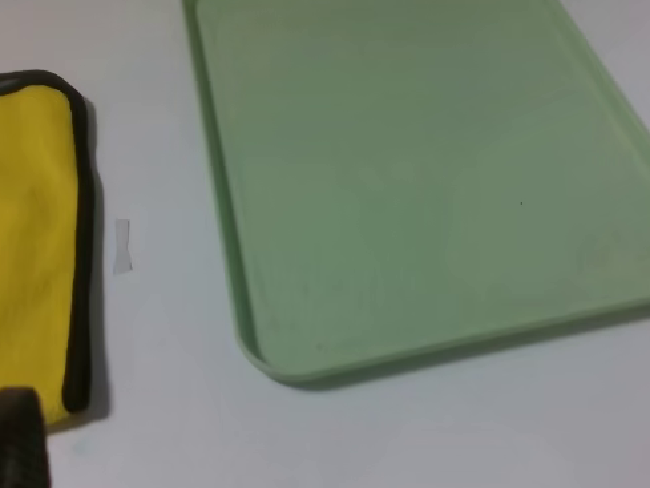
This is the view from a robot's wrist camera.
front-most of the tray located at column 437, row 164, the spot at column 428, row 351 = the spot at column 428, row 351
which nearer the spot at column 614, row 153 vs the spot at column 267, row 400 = the spot at column 267, row 400
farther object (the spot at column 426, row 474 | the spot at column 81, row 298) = the spot at column 81, row 298
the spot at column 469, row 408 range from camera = 15.8 inches
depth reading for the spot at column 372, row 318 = 17.1 inches
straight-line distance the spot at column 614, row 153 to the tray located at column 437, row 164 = 4.3 inches
